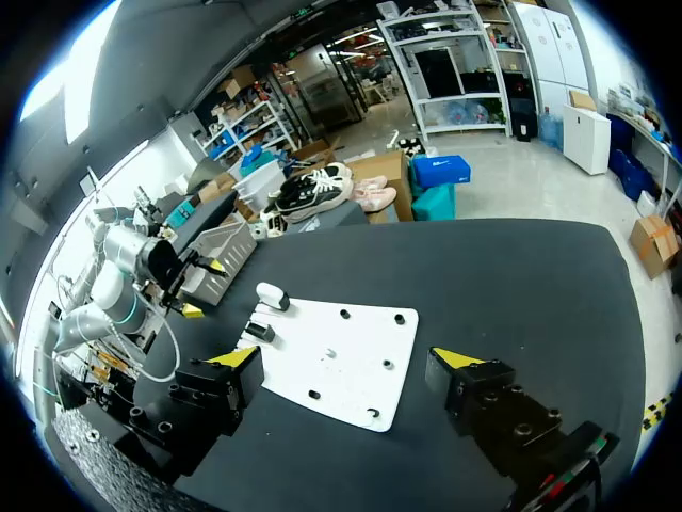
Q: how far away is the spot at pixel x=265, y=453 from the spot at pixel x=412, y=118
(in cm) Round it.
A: 437 cm
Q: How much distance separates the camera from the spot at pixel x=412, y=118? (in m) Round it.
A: 3.22 m
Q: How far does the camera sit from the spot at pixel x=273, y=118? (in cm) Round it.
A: 286 cm
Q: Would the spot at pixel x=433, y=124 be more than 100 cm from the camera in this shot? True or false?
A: True
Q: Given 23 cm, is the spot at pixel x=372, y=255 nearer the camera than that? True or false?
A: False
